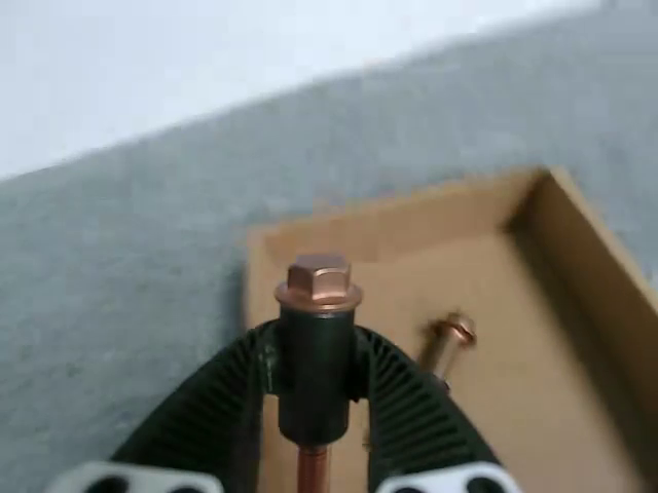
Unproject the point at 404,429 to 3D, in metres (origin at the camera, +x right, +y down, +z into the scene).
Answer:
(0.012, 0.034, 0.087)

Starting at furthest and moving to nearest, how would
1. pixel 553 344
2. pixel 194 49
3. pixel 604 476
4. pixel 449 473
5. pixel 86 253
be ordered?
pixel 194 49, pixel 86 253, pixel 553 344, pixel 604 476, pixel 449 473

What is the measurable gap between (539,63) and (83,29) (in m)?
0.354

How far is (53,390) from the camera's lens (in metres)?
0.244

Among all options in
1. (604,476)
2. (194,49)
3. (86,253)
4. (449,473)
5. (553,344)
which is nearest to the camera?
(449,473)

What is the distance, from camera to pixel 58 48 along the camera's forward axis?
33.9 centimetres

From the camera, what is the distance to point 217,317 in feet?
0.851

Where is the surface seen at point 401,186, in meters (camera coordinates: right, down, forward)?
(0.040, -0.041, 0.309)

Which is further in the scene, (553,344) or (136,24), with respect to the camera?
(136,24)

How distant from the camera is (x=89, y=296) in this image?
0.286m

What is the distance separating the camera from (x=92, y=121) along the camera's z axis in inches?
15.00

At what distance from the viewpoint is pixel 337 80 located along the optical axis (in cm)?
41.8

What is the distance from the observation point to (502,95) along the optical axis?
0.363 meters

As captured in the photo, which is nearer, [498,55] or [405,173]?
[405,173]

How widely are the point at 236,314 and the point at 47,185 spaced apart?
0.230m

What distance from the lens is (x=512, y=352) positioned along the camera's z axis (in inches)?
8.53

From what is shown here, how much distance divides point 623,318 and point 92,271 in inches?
11.78

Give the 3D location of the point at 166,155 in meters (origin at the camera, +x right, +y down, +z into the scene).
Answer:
(-0.143, -0.074, 0.378)

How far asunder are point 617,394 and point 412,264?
113mm

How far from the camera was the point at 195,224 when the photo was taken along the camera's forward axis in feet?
1.035

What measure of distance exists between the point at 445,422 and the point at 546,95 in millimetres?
330

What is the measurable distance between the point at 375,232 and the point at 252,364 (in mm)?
155

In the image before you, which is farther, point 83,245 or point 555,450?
point 83,245
